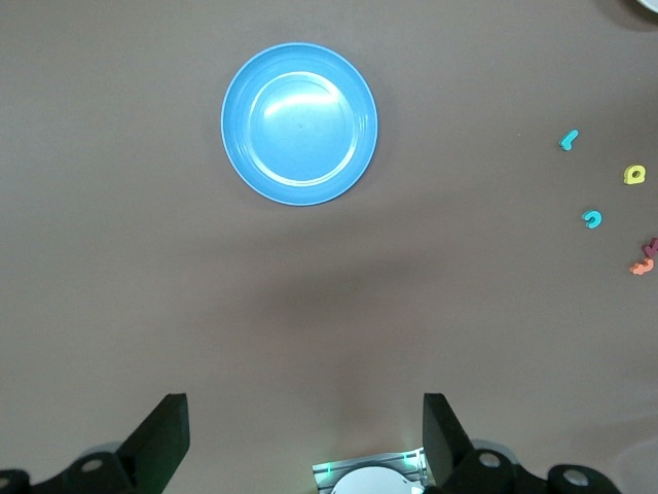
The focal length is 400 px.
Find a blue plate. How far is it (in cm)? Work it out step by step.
Position in the image: (298, 108)
Edge pixels: (299, 43), (299, 205)
Apparent size = 205 - 43 = 162 px
Actual size ≈ 19.7 cm
Depth = focal length · actual size / apparent size = 400 · 19.7 / 162 = 48.6 cm
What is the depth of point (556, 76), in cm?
51.5
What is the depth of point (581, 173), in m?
0.55
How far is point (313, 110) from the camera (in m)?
0.52
